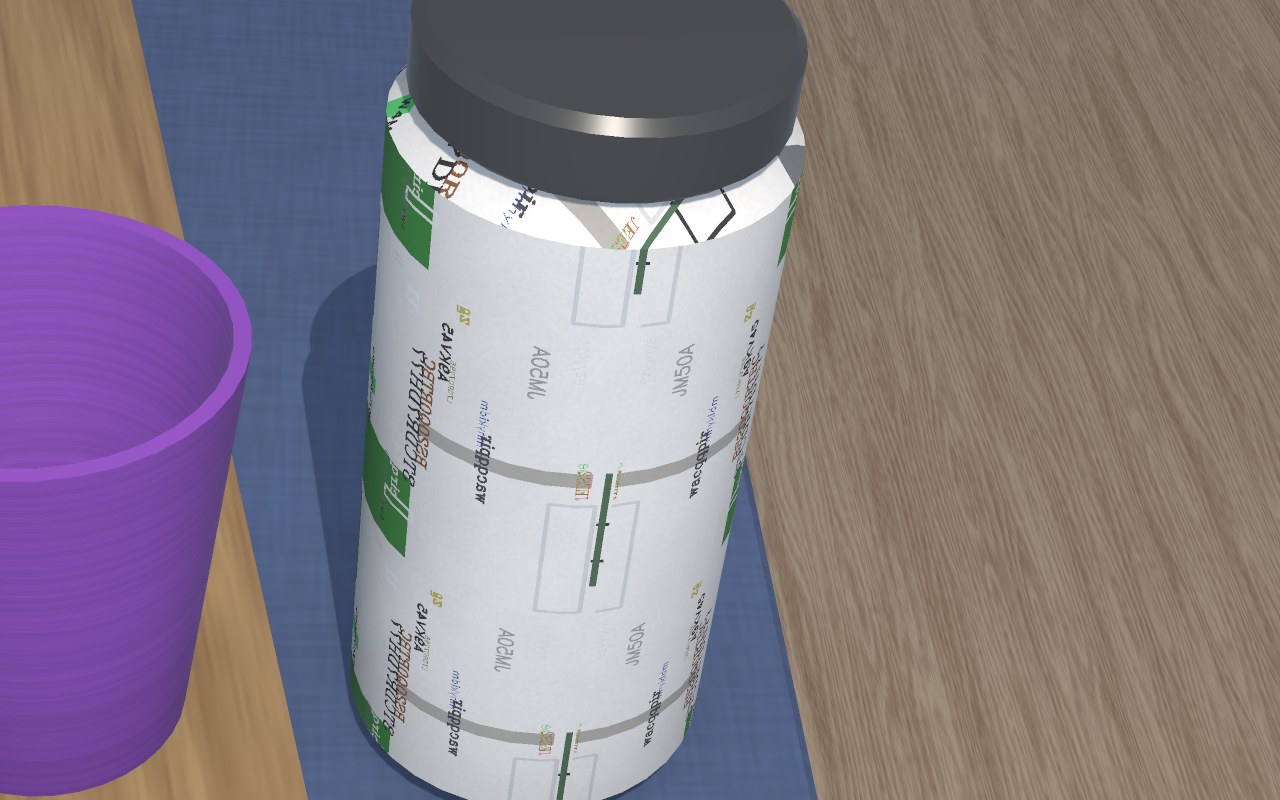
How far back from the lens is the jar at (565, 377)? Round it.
36cm.
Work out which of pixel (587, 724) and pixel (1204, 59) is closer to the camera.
Pixel (587, 724).
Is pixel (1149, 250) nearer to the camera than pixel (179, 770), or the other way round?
Pixel (179, 770).
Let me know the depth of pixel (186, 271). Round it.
41cm.
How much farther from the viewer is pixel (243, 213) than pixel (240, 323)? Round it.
17cm.
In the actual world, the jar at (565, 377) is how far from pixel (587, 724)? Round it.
8cm.
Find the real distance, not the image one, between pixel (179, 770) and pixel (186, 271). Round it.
9cm.
